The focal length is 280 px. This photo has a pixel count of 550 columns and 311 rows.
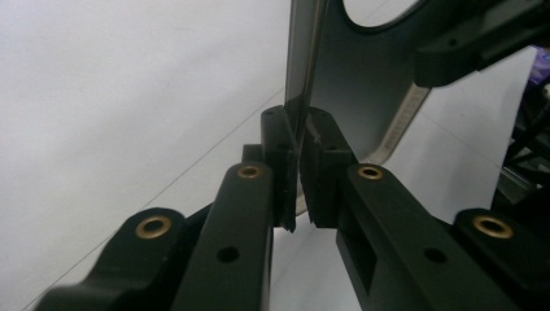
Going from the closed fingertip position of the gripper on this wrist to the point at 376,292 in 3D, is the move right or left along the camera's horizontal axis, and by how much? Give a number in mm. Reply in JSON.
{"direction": "right", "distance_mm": 18}

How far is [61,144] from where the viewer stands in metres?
0.183

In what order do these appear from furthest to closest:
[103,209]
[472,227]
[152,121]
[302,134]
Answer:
[152,121], [103,209], [302,134], [472,227]

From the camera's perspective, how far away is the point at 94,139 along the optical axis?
190 millimetres

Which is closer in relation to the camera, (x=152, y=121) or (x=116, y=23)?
(x=152, y=121)

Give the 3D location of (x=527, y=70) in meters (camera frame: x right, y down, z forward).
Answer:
(0.324, -0.110, 0.360)

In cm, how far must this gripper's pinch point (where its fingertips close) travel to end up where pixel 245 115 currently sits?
12.6

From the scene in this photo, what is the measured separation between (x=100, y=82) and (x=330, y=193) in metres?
0.208

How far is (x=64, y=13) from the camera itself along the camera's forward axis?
24.0 centimetres

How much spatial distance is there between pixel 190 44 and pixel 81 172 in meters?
0.143

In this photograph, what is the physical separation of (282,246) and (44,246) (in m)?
0.134

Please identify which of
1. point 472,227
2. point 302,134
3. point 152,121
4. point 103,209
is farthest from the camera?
point 152,121

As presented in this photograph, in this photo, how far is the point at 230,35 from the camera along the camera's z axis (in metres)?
0.272

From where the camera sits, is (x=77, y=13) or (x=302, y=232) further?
(x=77, y=13)

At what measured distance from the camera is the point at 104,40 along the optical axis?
0.770 feet

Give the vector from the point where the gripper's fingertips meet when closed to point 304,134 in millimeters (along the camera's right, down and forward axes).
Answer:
(6, -3, -7)

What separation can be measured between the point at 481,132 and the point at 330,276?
0.742ft

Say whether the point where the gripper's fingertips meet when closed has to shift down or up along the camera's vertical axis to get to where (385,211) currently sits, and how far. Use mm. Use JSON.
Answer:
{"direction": "down", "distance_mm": 17}

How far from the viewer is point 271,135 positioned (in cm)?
9.7

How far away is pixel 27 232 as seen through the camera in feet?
0.508

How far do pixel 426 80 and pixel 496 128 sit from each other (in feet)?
0.789

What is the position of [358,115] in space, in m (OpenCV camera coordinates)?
(0.044, -0.021, 0.149)

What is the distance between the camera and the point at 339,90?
12.5 cm

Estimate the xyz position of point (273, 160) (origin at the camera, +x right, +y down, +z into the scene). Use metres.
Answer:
(-0.001, 0.001, 0.088)

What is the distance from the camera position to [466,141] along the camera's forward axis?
27.1cm

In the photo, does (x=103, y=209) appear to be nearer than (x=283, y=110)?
No
